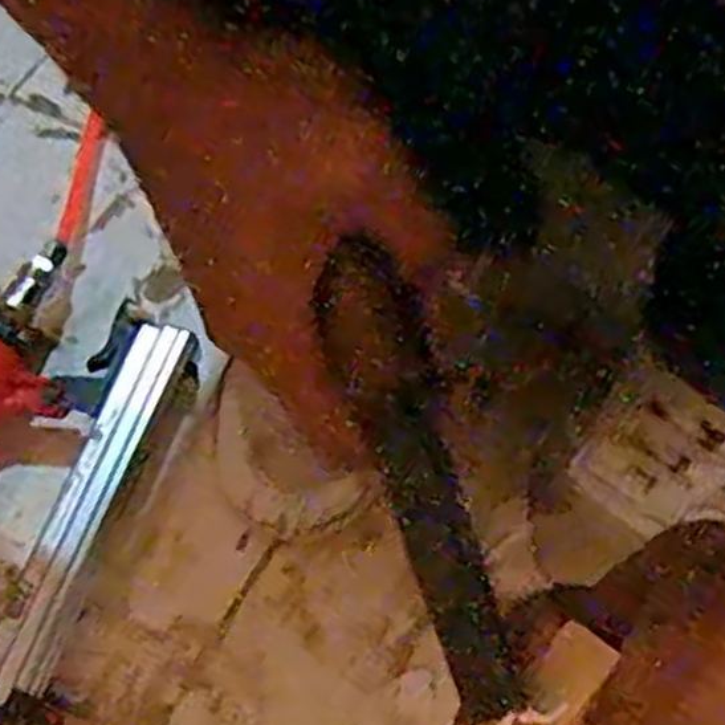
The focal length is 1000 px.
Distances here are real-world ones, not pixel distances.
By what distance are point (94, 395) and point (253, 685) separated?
0.16m

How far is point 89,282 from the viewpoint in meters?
0.56

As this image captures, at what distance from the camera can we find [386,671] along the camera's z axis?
44.6cm

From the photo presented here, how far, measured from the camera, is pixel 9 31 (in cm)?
65.0

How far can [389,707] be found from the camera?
43.7 centimetres

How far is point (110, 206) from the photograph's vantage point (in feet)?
1.92

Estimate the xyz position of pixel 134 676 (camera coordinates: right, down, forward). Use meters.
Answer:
(-0.105, 0.145, 0.438)

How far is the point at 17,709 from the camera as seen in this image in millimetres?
422

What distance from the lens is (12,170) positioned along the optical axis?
594 mm

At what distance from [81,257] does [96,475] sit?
6.16 inches

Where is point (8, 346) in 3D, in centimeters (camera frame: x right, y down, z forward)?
(-17.5, -0.7, 48.8)

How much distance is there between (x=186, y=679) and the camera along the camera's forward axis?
440mm

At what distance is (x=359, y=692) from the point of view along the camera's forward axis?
0.44 m

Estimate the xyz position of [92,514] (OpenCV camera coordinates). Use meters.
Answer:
(-0.126, 0.071, 0.452)
